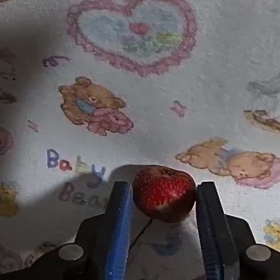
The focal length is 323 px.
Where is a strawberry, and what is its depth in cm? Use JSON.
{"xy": [164, 194], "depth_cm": 11.8}
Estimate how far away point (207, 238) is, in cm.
8.7
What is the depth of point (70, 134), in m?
0.138
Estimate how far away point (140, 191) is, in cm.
12.3
